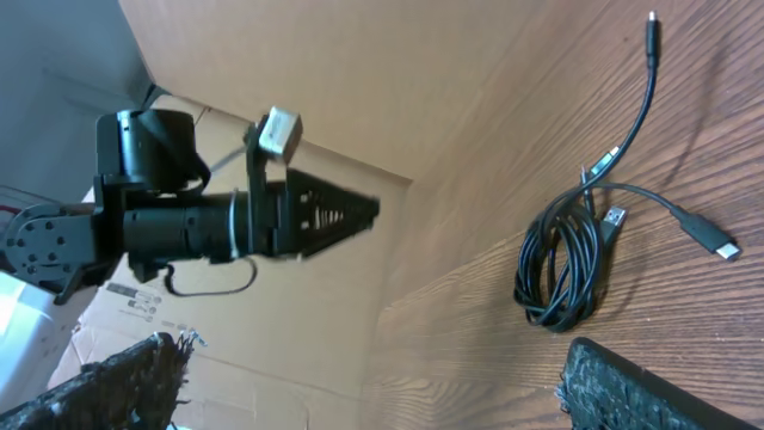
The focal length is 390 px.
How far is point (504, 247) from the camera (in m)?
0.458
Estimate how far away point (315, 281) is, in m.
1.038
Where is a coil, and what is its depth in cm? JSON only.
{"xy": [524, 281], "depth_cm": 36.4}
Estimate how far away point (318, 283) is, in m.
1.039
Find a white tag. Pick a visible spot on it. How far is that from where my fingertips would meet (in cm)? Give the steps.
Where the fingertips would meet: pixel (377, 355), depth ≈ 9.5 cm
White tag: pixel (277, 127), depth ≈ 33.5 cm
Forward = object depth - fingertip depth = 33.5 - 9.5 = 24.0 cm
Right of the fingertips ≈ -8.7 cm
Down from the fingertips ≈ -10.9 cm
Total distance = √(forward² + right² + down²) = √(24.0² + (-8.7)² + (-10.9)²) = 27.8 cm
